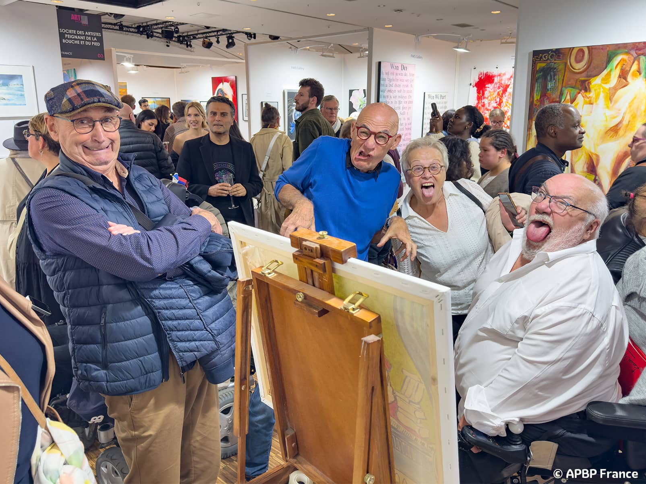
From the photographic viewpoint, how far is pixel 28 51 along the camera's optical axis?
259 inches

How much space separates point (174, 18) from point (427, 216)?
7.62 metres

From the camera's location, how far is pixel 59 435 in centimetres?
109

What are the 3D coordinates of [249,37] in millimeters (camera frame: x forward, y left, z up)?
(13267, 2110, 5885)

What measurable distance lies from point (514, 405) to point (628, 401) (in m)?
0.42

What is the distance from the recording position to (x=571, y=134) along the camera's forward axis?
10.5 ft

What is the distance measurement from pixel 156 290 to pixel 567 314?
1308 mm

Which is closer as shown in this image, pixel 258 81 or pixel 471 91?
pixel 258 81

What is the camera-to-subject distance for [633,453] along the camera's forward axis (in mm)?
1624

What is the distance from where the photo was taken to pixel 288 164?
15.6ft

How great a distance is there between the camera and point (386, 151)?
2.07m

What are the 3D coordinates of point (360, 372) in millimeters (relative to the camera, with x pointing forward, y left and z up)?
(948, -77, -268)

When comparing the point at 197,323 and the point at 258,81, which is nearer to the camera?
the point at 197,323

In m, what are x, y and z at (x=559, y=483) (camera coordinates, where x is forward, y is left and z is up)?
(1.76, -0.90, -0.93)

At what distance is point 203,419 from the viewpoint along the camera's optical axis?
173cm

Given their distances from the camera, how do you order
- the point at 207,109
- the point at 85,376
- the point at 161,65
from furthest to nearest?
the point at 161,65
the point at 207,109
the point at 85,376

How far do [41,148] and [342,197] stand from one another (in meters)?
1.53

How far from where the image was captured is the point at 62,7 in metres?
7.41

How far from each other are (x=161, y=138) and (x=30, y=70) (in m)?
1.99

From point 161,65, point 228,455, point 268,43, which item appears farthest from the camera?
point 161,65

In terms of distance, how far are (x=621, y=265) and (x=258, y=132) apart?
11.6 feet

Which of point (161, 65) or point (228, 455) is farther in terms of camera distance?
point (161, 65)

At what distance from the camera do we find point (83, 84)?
1.42 m
